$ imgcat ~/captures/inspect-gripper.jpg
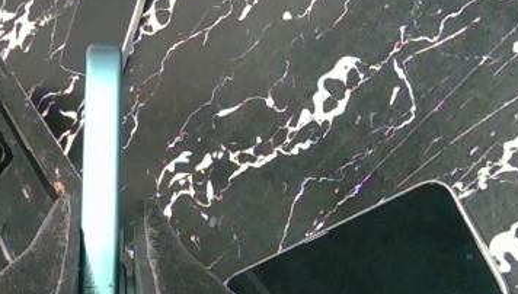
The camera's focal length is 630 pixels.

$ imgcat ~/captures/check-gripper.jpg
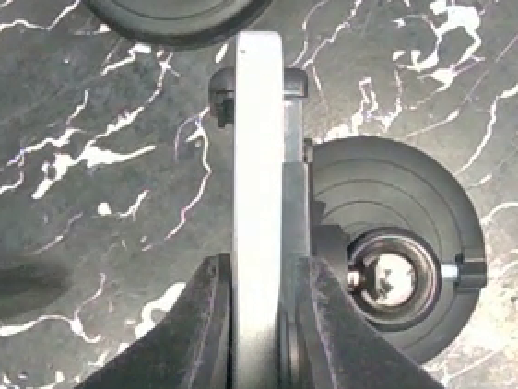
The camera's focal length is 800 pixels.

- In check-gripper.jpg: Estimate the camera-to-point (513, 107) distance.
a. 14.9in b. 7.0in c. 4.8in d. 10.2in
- a.
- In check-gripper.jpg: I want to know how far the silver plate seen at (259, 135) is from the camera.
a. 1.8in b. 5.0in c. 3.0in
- b.
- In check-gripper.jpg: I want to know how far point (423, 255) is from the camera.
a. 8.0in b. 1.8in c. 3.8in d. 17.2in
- a.
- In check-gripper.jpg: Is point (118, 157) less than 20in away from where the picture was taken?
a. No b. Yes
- b.
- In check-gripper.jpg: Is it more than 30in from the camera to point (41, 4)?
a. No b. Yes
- a.
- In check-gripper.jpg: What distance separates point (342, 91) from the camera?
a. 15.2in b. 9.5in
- a.
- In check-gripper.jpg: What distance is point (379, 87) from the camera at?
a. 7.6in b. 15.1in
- b.
